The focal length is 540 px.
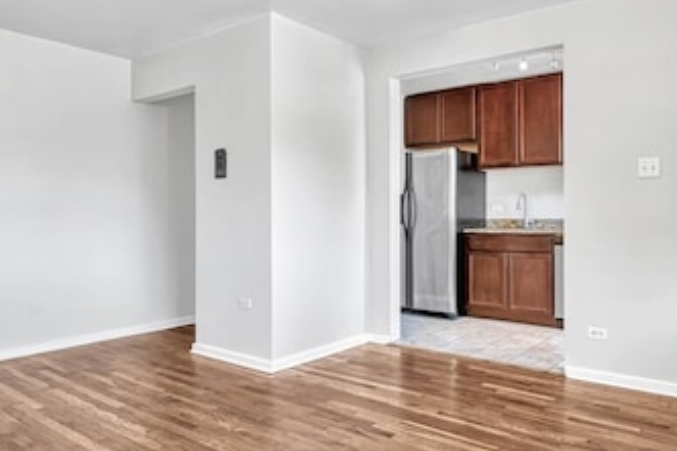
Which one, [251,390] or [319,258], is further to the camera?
[319,258]

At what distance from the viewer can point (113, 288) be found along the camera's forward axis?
5.12 m

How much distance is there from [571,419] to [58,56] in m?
4.77

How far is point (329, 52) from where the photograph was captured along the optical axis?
172 inches

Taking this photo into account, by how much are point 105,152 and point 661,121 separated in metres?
4.50

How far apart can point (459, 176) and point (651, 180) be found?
8.72 feet

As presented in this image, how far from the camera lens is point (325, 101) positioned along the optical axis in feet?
14.2

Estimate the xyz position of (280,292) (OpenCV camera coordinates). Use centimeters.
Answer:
(-41, 49, 396)

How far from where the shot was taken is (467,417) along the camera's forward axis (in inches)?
114

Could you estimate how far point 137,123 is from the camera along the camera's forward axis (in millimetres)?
5247

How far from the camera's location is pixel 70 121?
4.80 metres

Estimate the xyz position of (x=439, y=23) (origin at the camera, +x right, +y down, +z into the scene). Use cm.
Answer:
(77, -152, 396)

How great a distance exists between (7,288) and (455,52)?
400 cm

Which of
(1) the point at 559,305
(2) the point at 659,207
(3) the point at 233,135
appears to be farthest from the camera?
(1) the point at 559,305

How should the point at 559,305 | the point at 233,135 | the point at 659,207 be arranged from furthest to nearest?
the point at 559,305
the point at 233,135
the point at 659,207

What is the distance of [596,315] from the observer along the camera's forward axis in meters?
3.39

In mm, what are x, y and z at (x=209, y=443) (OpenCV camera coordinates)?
(-623, 1071, 2696)

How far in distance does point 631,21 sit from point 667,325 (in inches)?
74.4

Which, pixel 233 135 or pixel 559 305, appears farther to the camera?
pixel 559 305

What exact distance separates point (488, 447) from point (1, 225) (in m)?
4.01

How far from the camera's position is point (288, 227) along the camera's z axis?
4.02 m

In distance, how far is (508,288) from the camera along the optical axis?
5316 mm

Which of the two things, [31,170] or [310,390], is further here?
[31,170]
